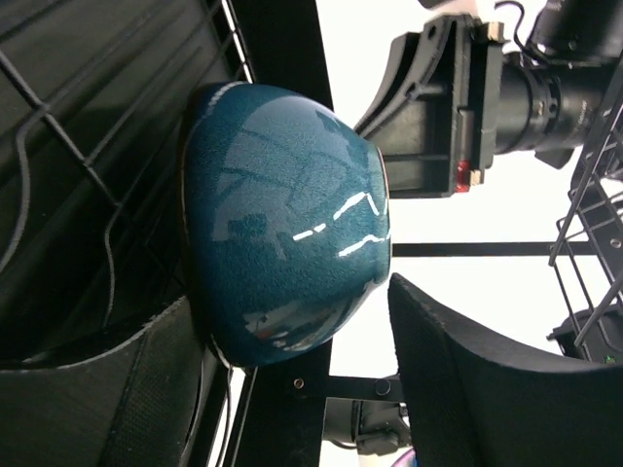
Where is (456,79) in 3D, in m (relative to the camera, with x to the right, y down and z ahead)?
(0.076, -0.086, 0.207)

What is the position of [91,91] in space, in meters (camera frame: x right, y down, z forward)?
(-0.090, -0.058, 0.150)

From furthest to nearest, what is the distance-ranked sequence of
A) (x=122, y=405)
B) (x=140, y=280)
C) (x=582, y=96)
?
1. (x=582, y=96)
2. (x=140, y=280)
3. (x=122, y=405)

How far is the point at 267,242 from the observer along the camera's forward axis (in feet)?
0.383

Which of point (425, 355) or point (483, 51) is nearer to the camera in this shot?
point (425, 355)

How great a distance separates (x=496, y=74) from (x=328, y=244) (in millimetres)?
157

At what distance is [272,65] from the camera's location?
0.255 meters

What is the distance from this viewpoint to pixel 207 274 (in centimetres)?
12.0

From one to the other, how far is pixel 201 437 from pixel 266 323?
14.2cm

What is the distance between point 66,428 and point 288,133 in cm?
9.6

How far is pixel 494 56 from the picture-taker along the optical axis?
0.205 metres

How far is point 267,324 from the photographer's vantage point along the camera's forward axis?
12.8 centimetres

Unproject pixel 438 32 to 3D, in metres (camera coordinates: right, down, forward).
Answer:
(0.068, -0.115, 0.212)

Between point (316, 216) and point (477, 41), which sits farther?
point (477, 41)

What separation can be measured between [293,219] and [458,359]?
0.202ft

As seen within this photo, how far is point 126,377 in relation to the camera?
9.3cm

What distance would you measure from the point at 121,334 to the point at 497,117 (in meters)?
0.226

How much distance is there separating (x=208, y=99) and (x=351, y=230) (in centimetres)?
6.8

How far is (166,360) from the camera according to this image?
116mm

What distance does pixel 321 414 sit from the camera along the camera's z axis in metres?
0.218

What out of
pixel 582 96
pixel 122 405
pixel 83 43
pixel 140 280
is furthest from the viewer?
pixel 582 96

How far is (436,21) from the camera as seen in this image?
217mm
